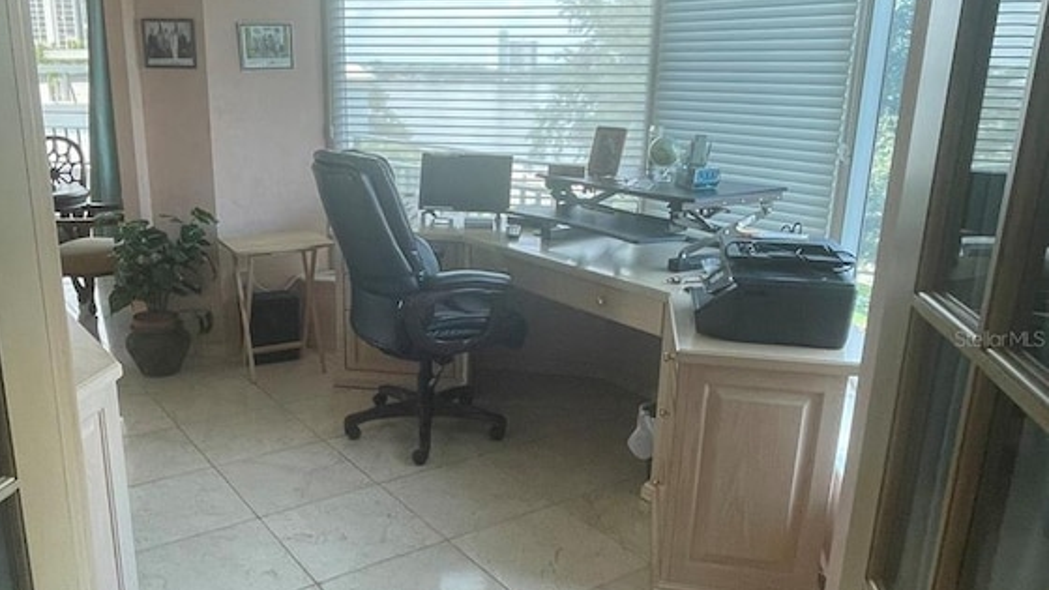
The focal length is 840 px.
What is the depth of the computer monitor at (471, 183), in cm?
353.5
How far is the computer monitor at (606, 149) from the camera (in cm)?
329.1
